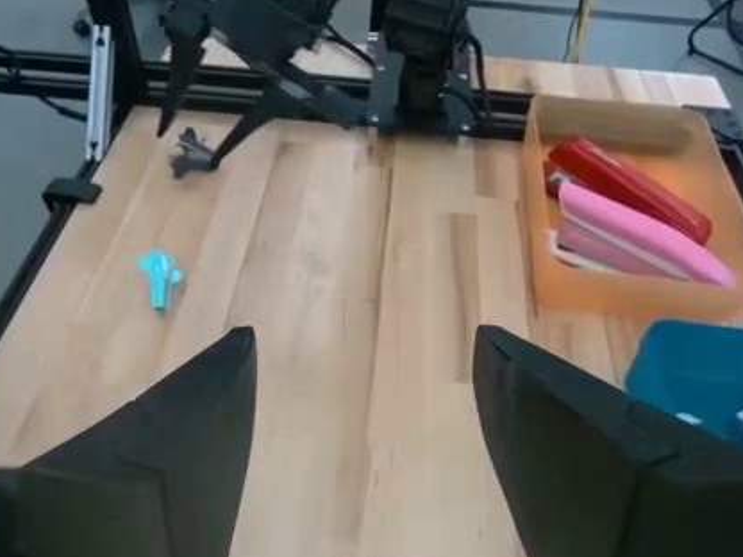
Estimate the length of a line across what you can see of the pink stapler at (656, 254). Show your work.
Real size ≈ 15.1 cm
Endpoints: (563, 212), (726, 286)
Size in the image = √((726 - 563)² + (286 - 212)²) = 179 px
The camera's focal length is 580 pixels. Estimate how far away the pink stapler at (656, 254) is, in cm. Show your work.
Distance = focal length · real size / size in the image = 580 · 15.1 / 179 = 48.9 cm
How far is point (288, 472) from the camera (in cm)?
44.4
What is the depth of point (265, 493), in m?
0.433
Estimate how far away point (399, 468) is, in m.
0.446
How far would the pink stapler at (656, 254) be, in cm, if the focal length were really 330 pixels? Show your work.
Distance = focal length · real size / size in the image = 330 · 15.1 / 179 = 27.8 cm
